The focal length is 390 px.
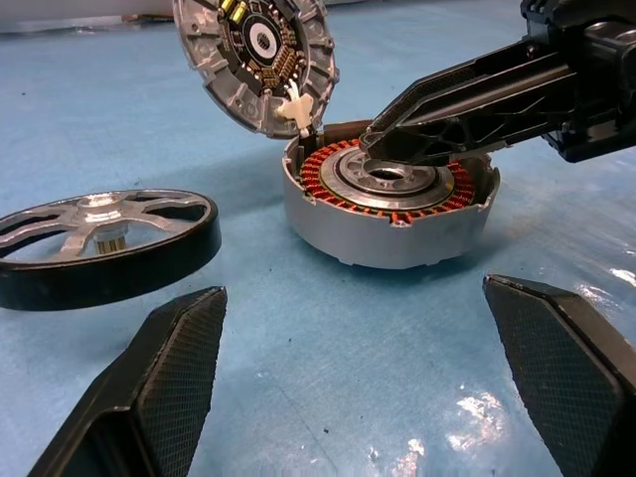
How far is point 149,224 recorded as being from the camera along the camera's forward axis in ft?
0.44

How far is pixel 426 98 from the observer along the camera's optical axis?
14.9 cm

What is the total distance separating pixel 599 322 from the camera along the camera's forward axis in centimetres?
7.2

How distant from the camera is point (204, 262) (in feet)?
0.45

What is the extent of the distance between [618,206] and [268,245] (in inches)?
7.81

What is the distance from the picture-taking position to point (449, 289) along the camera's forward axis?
0.532 ft

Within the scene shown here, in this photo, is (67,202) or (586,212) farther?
(586,212)

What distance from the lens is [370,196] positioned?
0.529 feet

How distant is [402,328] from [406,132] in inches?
2.89

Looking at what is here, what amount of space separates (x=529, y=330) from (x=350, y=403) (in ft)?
0.20

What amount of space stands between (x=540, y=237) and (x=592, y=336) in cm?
14.1

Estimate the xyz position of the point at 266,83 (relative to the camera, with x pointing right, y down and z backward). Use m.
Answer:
(-0.024, -0.073, -0.179)

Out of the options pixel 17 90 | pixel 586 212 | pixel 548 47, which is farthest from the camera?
pixel 17 90

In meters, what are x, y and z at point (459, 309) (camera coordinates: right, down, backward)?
(0.055, 0.027, -0.154)

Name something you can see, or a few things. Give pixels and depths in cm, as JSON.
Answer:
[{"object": "rotor", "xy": [100, 278], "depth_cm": 11.2}, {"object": "open housing", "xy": [397, 224], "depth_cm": 14.3}, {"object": "lid", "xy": [256, 60], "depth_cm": 17.4}]

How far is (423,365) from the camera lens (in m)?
0.13

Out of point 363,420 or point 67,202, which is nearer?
point 363,420

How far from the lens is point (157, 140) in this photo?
249 mm
